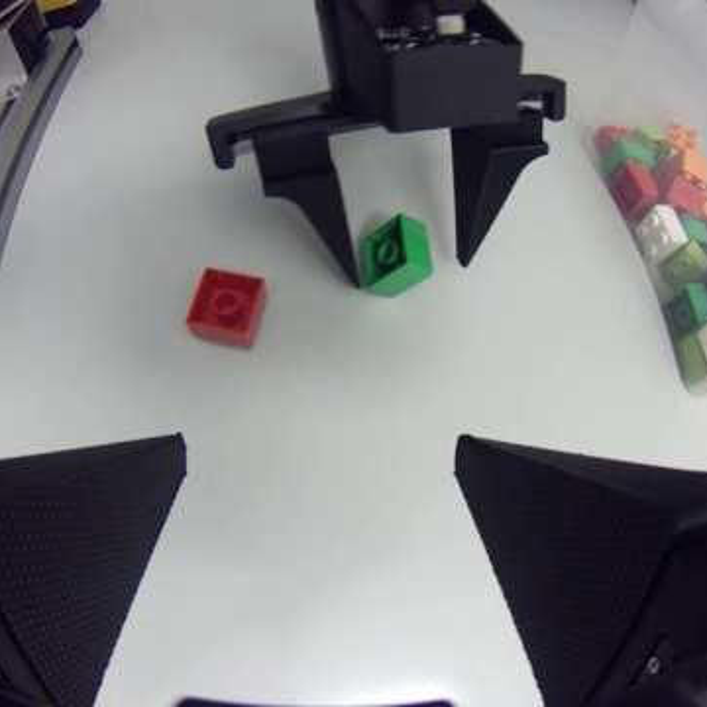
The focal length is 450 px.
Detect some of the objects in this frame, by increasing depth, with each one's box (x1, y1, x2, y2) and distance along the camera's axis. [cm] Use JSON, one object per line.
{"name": "green toy block", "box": [361, 214, 434, 297], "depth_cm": 22.5}
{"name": "red toy block", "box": [187, 267, 265, 348], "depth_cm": 22.7}
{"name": "white toy block", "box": [634, 204, 689, 265], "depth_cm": 24.1}
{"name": "red toy block", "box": [609, 163, 660, 220], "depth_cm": 26.2}
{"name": "green toy block", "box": [603, 139, 654, 179], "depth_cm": 26.5}

